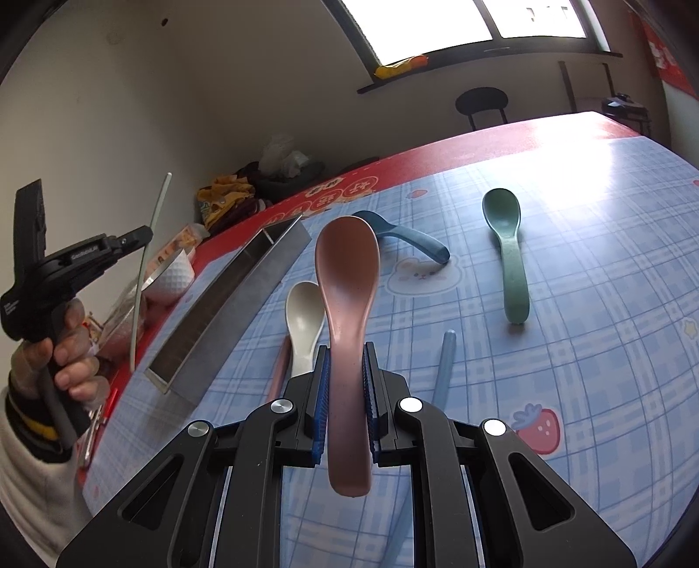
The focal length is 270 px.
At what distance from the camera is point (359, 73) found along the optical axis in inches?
36.82

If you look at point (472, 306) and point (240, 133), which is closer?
point (472, 306)

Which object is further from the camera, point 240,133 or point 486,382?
point 240,133

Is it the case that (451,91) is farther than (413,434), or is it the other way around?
(451,91)

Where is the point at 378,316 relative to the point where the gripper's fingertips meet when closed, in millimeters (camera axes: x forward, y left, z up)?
(79, -25, 17)

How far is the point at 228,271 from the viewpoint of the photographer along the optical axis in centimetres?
35.9

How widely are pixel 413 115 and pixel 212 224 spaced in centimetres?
98.6

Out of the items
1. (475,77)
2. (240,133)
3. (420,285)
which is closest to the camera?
(420,285)

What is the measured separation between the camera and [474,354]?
0.14m

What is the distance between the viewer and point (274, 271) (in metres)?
0.32

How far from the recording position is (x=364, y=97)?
101.0 centimetres

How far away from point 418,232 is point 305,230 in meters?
0.19

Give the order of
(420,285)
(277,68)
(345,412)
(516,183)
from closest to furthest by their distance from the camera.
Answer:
(345,412), (420,285), (516,183), (277,68)

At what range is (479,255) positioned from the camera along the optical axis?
203 mm

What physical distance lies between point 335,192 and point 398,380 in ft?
1.56

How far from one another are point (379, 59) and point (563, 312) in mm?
1424

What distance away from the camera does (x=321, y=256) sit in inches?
6.00

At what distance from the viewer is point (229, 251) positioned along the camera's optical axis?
57.2 centimetres

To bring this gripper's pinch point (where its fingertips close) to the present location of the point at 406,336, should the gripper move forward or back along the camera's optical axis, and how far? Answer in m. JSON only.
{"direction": "forward", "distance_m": 0.052}

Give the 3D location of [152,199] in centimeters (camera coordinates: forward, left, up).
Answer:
(84.0, 77.4, 36.4)

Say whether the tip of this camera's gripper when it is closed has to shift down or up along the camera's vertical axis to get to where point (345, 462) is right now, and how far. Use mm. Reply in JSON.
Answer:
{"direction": "down", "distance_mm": 31}

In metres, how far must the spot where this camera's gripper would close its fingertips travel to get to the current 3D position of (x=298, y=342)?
0.08

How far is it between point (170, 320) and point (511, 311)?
0.55 m

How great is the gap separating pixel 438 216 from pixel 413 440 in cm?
25.4

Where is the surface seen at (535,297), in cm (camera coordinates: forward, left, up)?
(14.7, -12.7, -0.5)

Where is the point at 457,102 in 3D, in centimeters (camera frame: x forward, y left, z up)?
(89.0, -49.2, 81.8)

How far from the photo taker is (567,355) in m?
0.11
